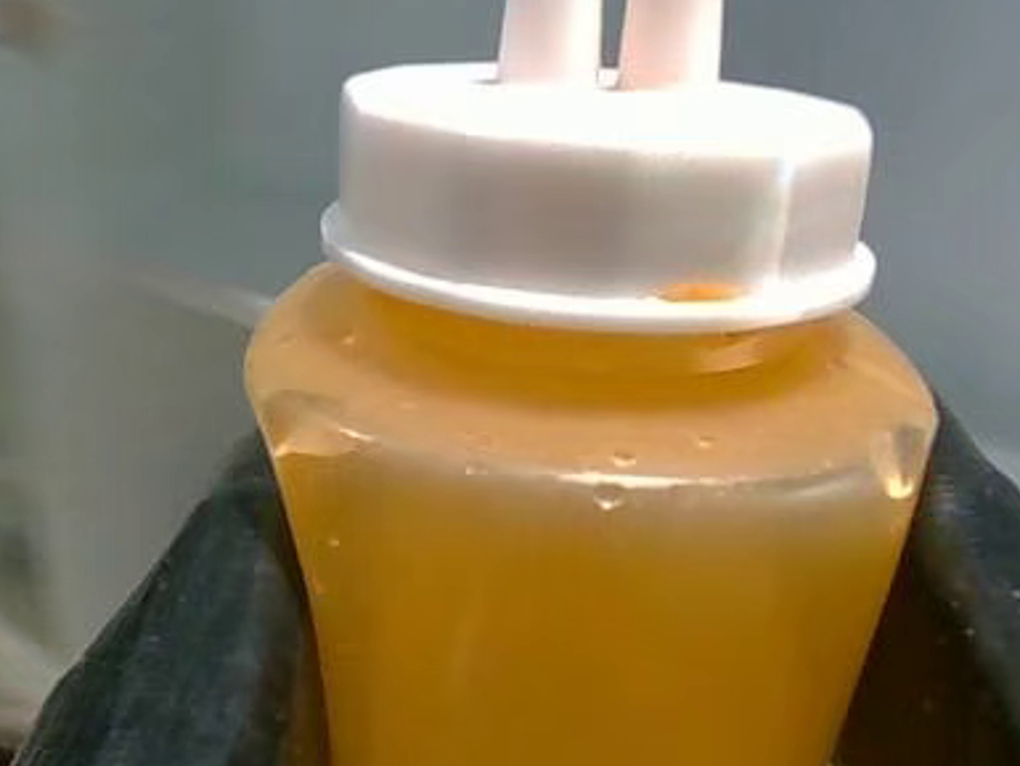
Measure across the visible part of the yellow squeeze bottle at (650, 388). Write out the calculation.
True size ~ 4.4 cm
Edges: (267, 434), (903, 358)
Size in pixels = sqrt((903 - 267)**2 + (434 - 358)**2) = 641 px
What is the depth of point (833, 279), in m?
0.07
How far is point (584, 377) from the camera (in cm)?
6.4
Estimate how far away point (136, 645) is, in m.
0.06
